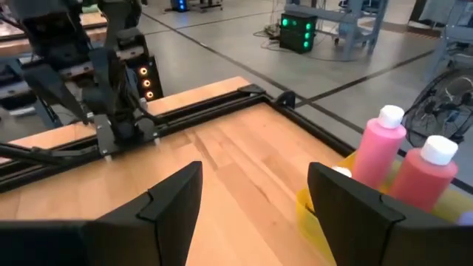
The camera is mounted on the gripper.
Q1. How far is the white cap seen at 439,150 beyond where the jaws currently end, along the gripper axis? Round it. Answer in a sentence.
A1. I'd say 0.14 m.

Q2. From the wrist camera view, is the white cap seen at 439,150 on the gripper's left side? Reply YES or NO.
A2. NO

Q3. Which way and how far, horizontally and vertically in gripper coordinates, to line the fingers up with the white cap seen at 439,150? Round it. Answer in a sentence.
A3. It's 0.21 m right and 0.06 m down.

